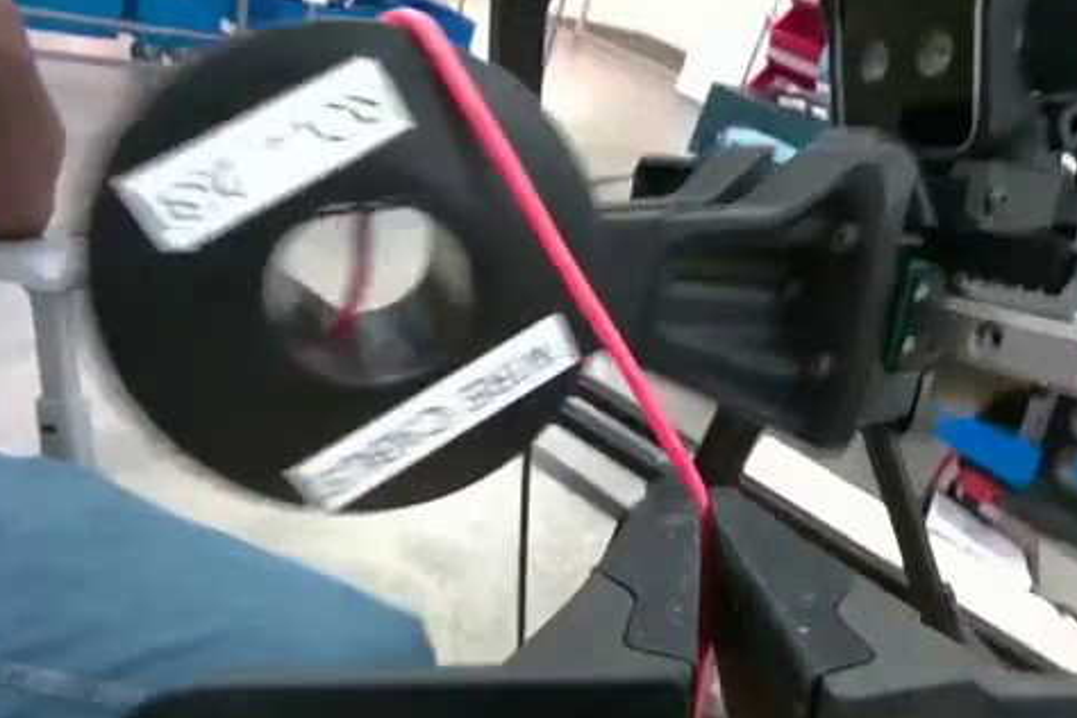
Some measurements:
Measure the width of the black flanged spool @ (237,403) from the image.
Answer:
0.051 m.
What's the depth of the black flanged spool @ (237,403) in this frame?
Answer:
0.094 m.
